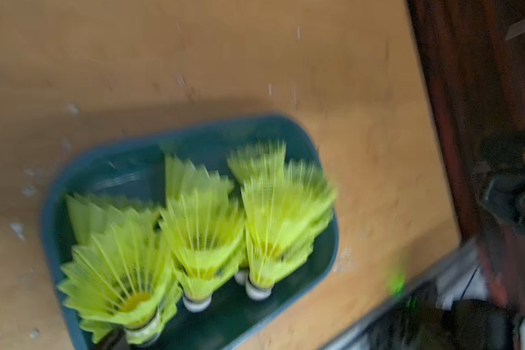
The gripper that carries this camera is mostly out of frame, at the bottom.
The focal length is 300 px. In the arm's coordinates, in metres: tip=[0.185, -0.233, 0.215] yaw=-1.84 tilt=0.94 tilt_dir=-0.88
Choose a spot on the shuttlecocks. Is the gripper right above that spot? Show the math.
Shuttlecocks: pixel (201, 226)
Going straight down, the gripper lands at: (137, 295)
Gap right in the picture ≈ 0.049 m
Gap up in the picture ≈ 0.047 m
Picture right, in the arm's axes = (cos(yaw), sin(yaw)) = (cos(-1.84), sin(-1.84)) = (-0.266, -0.964)
Picture up, in the arm's axes = (-sin(yaw), cos(yaw)) = (0.964, -0.266)
Move = gap right × picture right + gap up × picture up = 0.049 × (-0.266, -0.964) + 0.047 × (0.964, -0.266) = (0.032, -0.060) m
Goal = tip + move = (0.185, -0.233) + (0.032, -0.060) = (0.217, -0.293) m
Distance to move = √(0.032² + (-0.060)²) = 0.068 m
Lined up (within 0.02 m)? 0.068 ≥ 0.02, so no
